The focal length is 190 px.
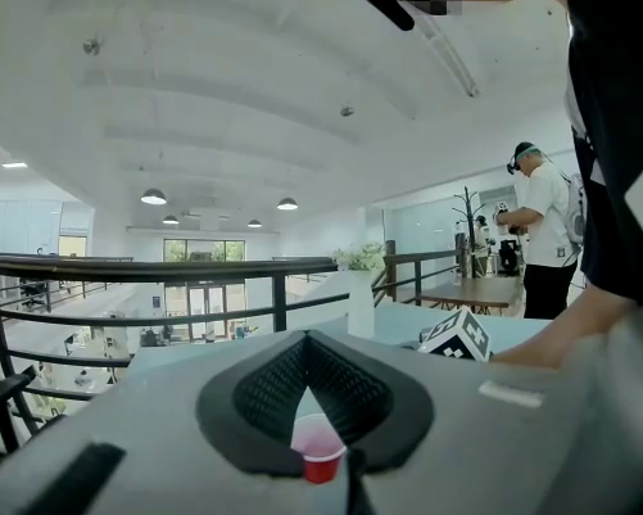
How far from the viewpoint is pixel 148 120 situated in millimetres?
2263

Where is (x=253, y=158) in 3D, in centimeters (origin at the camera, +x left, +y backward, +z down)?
(166.8, -423.2, -244.7)

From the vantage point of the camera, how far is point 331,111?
303.9 cm

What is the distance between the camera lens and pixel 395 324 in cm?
78.6

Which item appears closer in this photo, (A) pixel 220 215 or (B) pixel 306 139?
(B) pixel 306 139

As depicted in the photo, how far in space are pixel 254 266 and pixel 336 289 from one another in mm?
2244

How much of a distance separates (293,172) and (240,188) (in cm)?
190.0

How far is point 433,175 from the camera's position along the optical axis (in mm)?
2961

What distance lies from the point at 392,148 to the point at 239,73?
3.121 metres

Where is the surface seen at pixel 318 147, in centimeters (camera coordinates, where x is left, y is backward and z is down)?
(2.7, -418.2, -263.1)

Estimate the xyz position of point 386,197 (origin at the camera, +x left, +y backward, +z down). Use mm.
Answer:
(-1348, -3750, -1208)

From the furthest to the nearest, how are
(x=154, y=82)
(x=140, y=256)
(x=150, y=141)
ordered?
(x=140, y=256)
(x=150, y=141)
(x=154, y=82)

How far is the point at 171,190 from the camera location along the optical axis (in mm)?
4640

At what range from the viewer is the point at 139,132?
97.66 inches

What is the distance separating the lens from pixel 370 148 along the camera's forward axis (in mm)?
3932

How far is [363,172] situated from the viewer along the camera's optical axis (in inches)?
163.89

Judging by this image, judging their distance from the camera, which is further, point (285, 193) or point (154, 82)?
point (285, 193)

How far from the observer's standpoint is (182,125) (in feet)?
8.896

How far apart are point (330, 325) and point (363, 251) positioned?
0.379 metres

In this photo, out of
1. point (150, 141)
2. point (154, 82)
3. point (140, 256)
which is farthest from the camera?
point (140, 256)

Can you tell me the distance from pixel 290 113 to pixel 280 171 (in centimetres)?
210.6

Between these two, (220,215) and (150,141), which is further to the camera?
(220,215)

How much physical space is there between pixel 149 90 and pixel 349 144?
4148 mm
